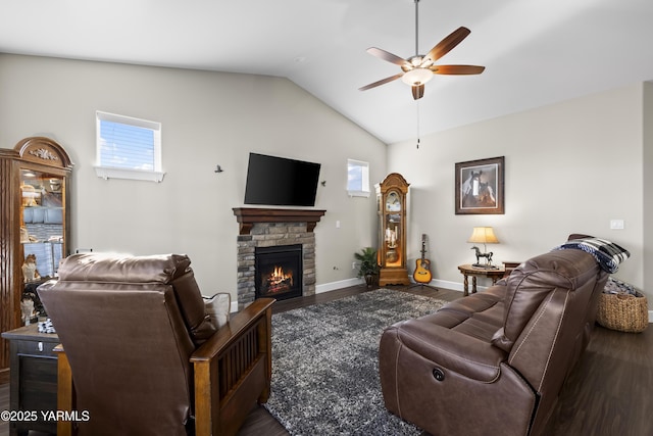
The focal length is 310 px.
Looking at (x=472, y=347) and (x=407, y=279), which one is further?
(x=407, y=279)

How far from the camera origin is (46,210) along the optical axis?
8.82 feet

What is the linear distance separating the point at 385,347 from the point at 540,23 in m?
3.35

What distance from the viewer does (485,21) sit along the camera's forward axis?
305 cm

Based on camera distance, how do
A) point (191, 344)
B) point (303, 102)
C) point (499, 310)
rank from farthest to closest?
point (303, 102) > point (499, 310) > point (191, 344)

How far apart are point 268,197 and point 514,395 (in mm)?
3642

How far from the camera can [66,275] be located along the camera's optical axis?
1244mm

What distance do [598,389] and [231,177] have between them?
4.10m

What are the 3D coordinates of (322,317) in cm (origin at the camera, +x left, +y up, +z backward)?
(4, -119, -378)

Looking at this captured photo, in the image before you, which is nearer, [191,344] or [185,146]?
[191,344]

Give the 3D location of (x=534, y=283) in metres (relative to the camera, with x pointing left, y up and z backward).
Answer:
(-0.87, -0.27, -1.30)

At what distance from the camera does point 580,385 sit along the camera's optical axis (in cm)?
224

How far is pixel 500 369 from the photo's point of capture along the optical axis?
138 cm

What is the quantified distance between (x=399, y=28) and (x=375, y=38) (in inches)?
11.3

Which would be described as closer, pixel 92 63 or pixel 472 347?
pixel 472 347

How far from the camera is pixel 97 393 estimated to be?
137cm

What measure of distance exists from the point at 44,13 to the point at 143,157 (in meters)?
1.50

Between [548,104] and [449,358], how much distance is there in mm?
4311

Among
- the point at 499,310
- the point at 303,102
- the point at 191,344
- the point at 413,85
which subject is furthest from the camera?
the point at 303,102

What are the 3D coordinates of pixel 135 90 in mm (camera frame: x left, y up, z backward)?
(2080, 1387, -3404)

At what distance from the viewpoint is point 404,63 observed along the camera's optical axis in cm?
274

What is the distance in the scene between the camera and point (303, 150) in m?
4.94

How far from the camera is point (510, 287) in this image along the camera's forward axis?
138cm
